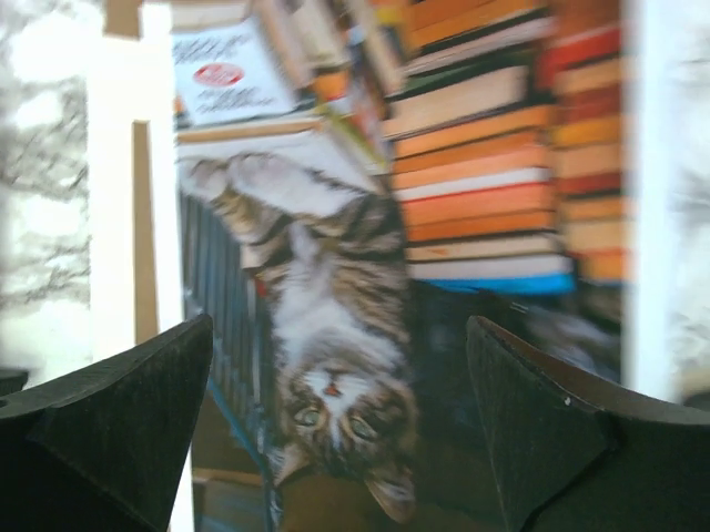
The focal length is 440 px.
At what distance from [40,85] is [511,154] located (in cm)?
28.4

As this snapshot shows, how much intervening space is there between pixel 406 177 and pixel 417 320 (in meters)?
0.08

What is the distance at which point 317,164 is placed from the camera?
0.27 m

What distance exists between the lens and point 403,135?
0.25 metres

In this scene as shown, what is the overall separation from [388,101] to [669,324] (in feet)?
0.60

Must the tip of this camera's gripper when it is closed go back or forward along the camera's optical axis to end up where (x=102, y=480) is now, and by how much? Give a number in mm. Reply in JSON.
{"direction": "back", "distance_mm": 65}

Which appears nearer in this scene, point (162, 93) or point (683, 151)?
point (683, 151)

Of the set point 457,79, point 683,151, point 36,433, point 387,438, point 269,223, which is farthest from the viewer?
point 269,223

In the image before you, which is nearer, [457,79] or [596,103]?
[596,103]

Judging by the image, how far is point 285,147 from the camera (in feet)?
0.92

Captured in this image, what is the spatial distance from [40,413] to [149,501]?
0.05 metres

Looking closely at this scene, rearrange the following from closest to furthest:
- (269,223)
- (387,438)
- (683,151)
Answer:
(683,151), (387,438), (269,223)

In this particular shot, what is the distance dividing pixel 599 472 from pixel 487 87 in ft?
0.68

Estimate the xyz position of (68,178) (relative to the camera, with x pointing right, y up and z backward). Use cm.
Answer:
(-18.5, 5.9, -27.3)

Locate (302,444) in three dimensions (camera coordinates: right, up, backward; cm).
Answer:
(-3.7, -11.3, -28.3)

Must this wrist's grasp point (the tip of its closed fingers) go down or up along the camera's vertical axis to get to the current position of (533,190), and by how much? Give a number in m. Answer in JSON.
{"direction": "up", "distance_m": 0.059}

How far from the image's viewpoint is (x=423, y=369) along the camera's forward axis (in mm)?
249

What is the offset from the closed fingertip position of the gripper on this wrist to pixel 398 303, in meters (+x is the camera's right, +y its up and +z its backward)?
(0.030, 0.000, -0.105)

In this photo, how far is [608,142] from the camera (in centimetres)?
20.0

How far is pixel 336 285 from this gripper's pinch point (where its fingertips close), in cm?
12.2

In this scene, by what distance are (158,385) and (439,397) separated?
0.569ft

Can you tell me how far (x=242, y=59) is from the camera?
0.946ft

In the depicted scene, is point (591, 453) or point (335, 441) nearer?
point (591, 453)

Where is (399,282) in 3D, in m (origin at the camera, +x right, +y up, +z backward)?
(0.024, -0.006, -0.254)

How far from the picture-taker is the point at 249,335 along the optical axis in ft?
0.96

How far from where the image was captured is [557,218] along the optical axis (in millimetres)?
210

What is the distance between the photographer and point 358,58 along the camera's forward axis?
0.851 ft
